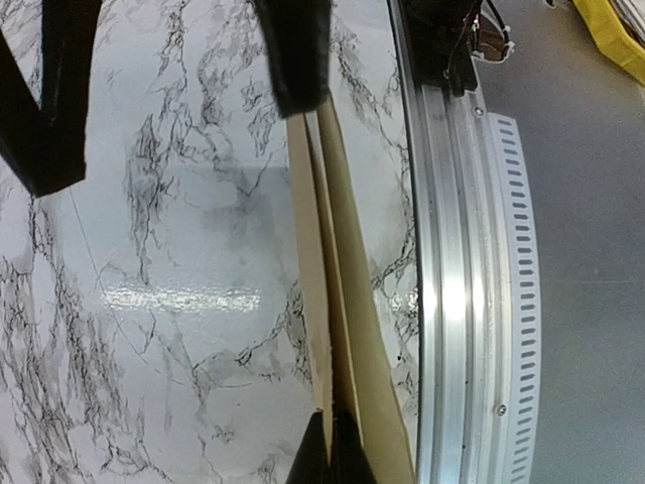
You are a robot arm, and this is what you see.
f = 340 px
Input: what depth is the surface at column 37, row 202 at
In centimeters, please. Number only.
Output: 20.9
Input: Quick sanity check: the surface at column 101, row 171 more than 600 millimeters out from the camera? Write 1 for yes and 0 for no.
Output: 0
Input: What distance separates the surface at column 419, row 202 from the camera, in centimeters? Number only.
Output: 26.4
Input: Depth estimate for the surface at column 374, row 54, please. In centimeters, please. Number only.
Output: 27.9
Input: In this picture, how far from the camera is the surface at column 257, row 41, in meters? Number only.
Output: 0.262
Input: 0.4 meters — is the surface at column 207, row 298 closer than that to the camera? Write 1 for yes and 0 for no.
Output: 1
